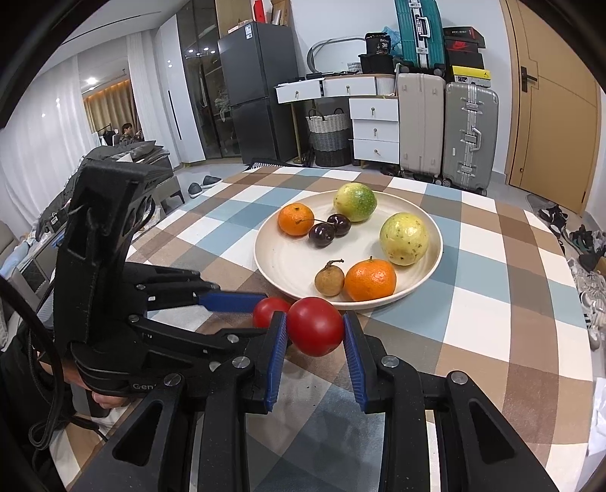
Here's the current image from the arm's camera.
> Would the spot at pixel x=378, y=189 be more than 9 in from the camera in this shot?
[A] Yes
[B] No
[A] Yes
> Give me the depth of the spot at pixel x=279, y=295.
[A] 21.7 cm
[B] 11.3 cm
[A] 21.7 cm
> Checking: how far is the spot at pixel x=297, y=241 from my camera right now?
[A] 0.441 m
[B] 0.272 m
[B] 0.272 m
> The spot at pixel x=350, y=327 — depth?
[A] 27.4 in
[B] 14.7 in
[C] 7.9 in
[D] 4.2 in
[D] 4.2 in
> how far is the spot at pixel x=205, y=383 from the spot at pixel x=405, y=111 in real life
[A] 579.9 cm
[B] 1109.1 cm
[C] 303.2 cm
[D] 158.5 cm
[D] 158.5 cm
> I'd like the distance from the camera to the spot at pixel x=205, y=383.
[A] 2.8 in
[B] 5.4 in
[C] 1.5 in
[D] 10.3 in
[A] 2.8 in
